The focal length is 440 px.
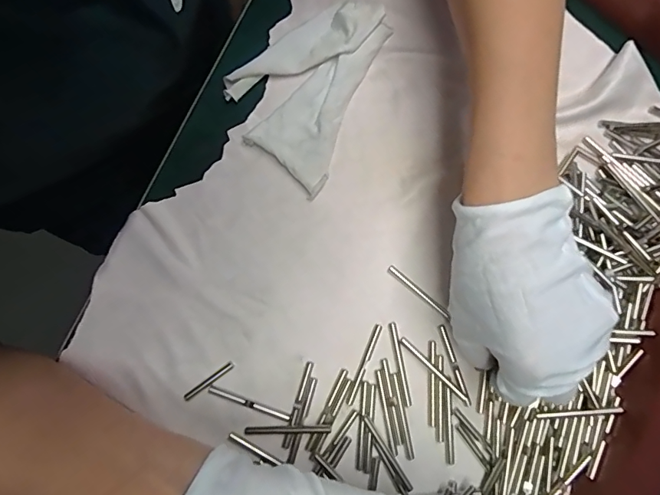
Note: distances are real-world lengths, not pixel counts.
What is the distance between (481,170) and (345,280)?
4.77 inches

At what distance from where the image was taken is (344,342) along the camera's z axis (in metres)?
0.286

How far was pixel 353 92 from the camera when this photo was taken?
30.8 centimetres

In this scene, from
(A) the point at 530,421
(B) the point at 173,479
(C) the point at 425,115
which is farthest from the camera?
(C) the point at 425,115

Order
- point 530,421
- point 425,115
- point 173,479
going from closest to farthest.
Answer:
point 173,479 → point 530,421 → point 425,115

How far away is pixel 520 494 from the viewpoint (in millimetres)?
267

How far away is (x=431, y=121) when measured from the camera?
0.308 meters

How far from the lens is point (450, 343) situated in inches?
11.26

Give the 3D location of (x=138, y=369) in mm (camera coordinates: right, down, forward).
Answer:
(-120, 77, 281)

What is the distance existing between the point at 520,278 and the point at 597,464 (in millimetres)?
151

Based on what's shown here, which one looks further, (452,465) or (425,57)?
(425,57)

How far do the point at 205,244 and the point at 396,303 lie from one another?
0.133m

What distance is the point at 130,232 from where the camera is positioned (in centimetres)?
29.1

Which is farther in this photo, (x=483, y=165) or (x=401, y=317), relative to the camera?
(x=401, y=317)

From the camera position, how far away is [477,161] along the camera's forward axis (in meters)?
0.211

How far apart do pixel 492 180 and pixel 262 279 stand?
0.159 meters

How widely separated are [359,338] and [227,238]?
0.110 meters

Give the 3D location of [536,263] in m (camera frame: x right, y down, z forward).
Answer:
(0.100, 0.008, 0.205)

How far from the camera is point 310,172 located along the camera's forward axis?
0.970 ft

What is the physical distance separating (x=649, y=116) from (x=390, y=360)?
26.5 centimetres

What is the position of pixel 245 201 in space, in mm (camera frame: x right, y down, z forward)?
(-56, -31, 298)

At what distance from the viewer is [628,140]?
30.9cm
